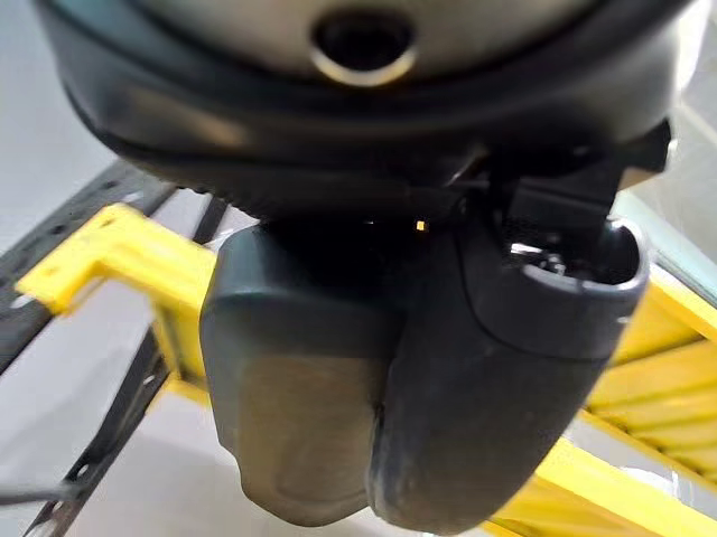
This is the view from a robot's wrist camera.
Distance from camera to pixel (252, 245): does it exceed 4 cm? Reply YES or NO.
YES
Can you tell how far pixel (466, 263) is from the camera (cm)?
6.9
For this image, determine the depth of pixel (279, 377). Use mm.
86
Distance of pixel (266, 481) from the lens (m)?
0.118
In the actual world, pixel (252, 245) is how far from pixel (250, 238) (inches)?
0.1
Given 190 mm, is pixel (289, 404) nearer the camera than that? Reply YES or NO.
YES
